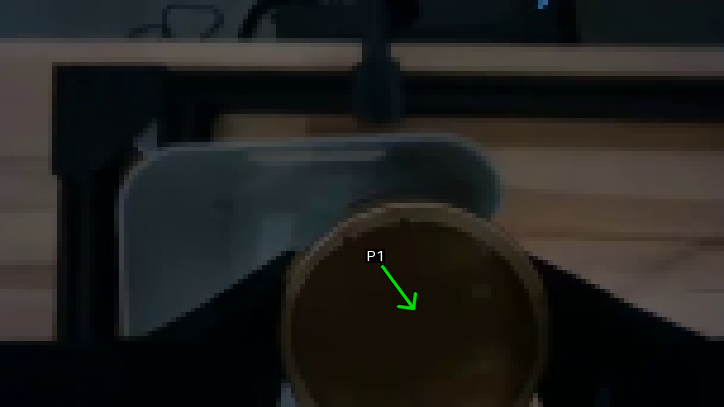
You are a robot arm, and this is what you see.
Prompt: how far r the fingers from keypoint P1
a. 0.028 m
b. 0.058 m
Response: a. 0.028 m

